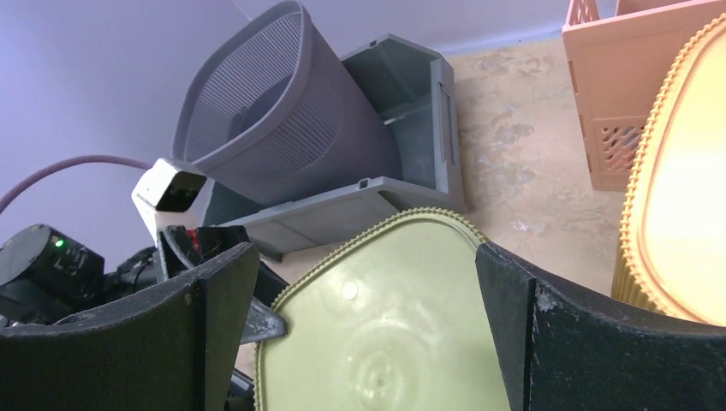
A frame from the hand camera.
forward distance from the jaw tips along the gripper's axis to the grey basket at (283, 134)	0.266m
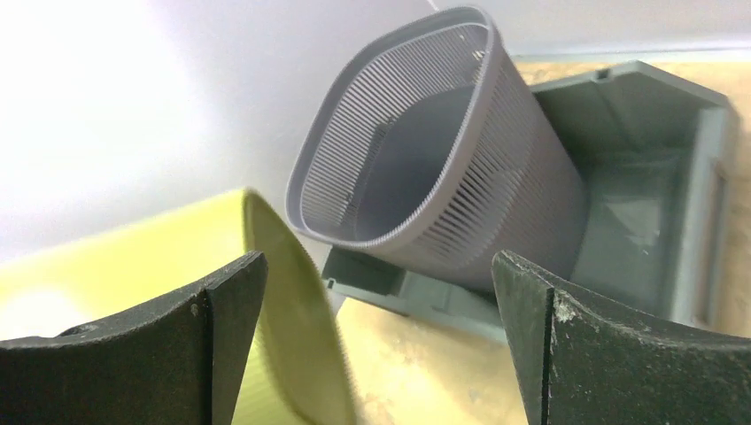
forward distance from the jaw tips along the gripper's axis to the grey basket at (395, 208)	0.259m
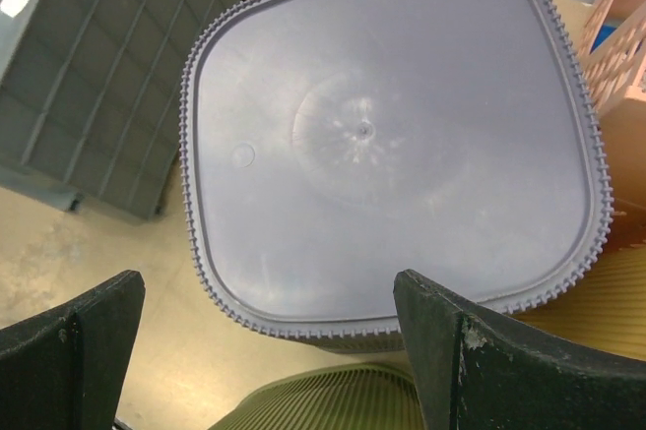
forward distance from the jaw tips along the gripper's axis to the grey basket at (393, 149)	0.081m
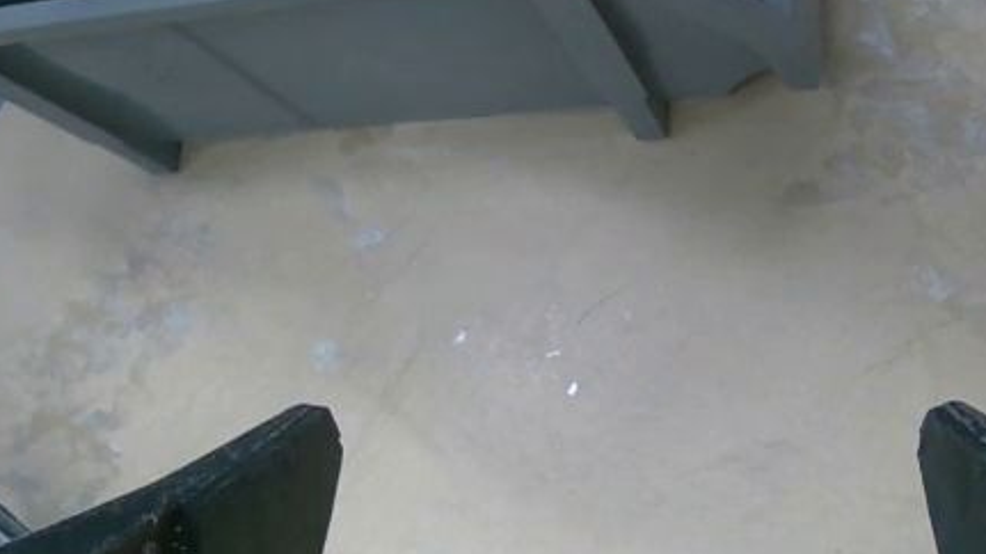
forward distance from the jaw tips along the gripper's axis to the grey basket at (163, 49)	0.321m
